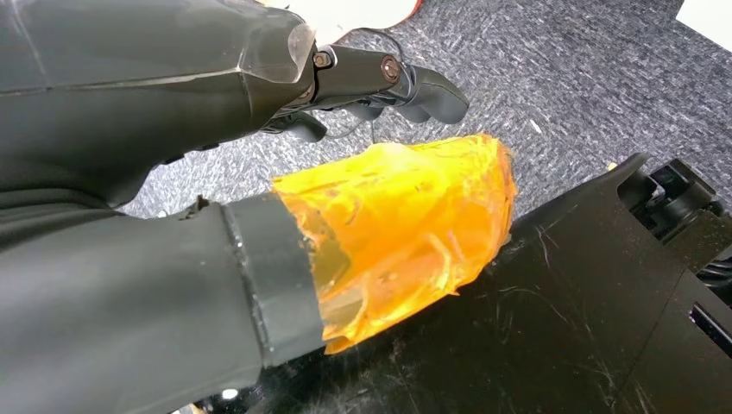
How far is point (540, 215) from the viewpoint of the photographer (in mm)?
125

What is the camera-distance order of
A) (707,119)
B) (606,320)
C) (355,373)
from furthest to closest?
(707,119), (606,320), (355,373)

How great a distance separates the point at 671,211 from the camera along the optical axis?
175 millimetres

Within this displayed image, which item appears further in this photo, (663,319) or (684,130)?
(684,130)

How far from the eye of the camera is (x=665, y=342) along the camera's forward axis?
0.109 metres

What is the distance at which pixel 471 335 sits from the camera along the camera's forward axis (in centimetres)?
8.9

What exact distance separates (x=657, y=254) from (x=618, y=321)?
4.7 centimetres

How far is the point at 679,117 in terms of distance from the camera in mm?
532

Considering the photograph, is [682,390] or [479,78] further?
[479,78]

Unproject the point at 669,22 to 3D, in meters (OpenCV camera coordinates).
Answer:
(0.437, -0.270, 0.533)

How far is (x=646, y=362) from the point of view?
102 millimetres

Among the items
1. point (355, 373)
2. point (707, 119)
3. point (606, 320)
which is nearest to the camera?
point (355, 373)

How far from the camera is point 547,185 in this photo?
625mm

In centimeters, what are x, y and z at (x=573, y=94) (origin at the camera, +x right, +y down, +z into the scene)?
(33.8, -18.8, 60.4)

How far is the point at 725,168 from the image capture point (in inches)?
20.09

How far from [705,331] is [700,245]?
0.143ft

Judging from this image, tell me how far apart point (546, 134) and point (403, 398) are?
647 mm

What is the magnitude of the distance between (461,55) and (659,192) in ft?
1.889

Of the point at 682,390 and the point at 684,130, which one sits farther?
the point at 684,130

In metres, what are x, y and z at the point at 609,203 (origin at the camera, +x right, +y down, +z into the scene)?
(0.095, -0.003, 0.145)

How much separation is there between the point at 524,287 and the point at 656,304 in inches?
2.07

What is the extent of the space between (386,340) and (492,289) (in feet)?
0.111

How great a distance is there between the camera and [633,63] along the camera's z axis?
55.8 cm
